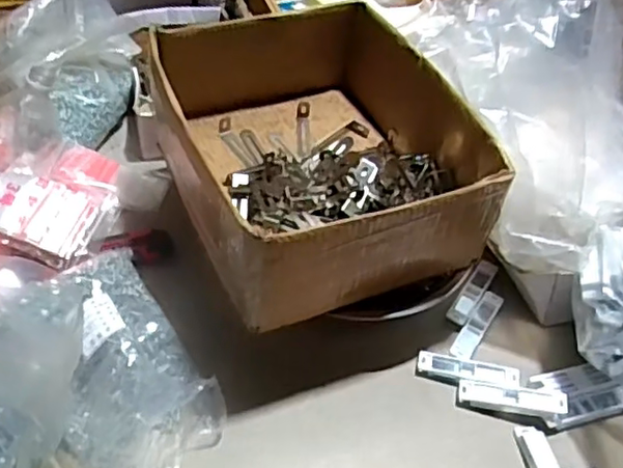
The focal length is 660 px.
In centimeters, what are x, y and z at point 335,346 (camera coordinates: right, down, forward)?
(2.5, 11.6, 69.1)

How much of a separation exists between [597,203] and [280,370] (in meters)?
0.348

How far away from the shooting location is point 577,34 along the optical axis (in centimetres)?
61.7

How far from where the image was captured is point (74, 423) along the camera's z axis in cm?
55.0

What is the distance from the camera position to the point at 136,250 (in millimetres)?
689

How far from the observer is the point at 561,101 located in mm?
631

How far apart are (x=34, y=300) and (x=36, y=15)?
1.287ft

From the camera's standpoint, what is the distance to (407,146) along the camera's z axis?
0.722 metres

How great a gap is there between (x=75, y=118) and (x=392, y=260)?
1.430 feet

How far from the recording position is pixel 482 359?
0.651 meters

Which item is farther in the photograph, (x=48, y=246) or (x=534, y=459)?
(x=48, y=246)

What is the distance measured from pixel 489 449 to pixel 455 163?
264 millimetres

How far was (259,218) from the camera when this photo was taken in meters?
0.619

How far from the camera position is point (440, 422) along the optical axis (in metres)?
0.609

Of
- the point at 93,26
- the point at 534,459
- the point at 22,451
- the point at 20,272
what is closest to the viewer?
the point at 22,451

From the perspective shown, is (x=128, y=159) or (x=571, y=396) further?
(x=128, y=159)

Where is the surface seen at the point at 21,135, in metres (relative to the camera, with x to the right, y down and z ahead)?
(-0.333, -0.113, 0.752)

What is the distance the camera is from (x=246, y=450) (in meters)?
0.572

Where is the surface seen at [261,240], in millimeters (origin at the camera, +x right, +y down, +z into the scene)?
(-37, 5, 491)

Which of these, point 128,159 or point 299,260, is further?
point 128,159

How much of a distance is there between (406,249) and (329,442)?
0.184 m

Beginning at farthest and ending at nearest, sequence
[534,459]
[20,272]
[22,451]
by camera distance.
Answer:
[20,272] → [534,459] → [22,451]

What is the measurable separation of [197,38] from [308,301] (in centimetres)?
30.2
